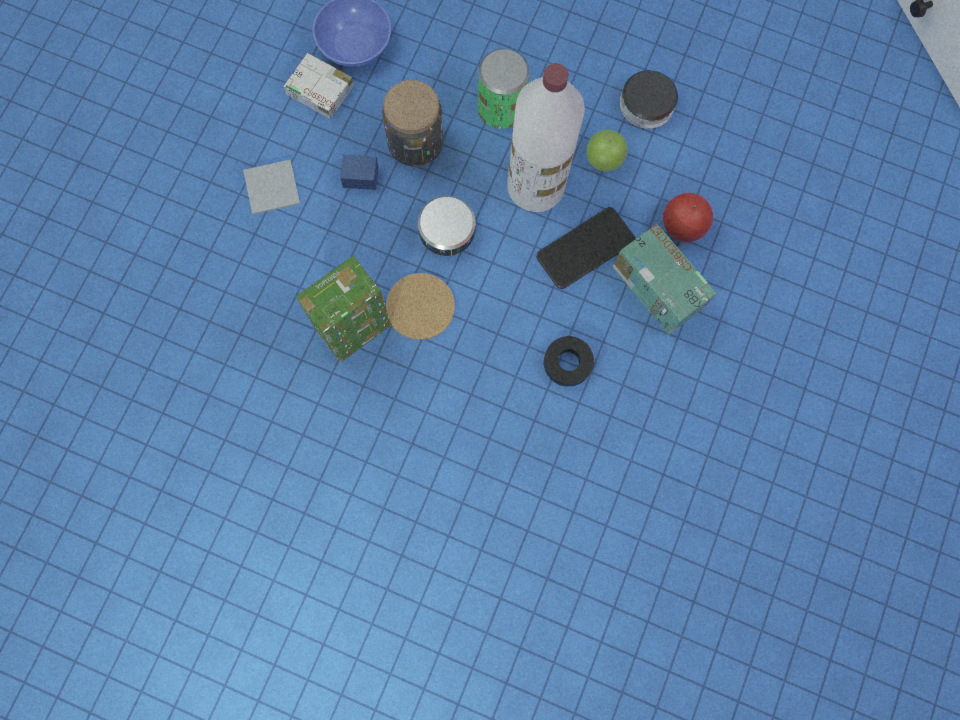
(1) I'd like to know how much farther the coaster @ column 420, row 306 is than the bottle @ column 544, row 139 from where the camera is. Use m. A rough figure will do. Format: JSON
Solution: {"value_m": 0.2}
(2) Along the viewing direction, how far away is the can @ column 446, row 225? Use m. A rough figure will do. Format: JSON
Solution: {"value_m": 1.3}
(3) how far is the bottle @ column 544, row 139 from the coaster @ column 420, row 306 in real life
Use m. A rough figure will do. Format: JSON
Solution: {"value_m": 0.3}
(4) Depth of the box @ column 318, row 85 from the viewer? Use m. A rough figure will do. Format: JSON
Solution: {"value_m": 1.4}
(5) Is it the case that the spot at pixel column 533, row 163 is closer to the camera than the spot at pixel column 868, row 138? Format: JSON
Solution: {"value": true}
(6) The spot at pixel column 334, row 129 is how far from the camera? Use m. A rough figure will do. Format: JSON
Solution: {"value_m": 1.4}
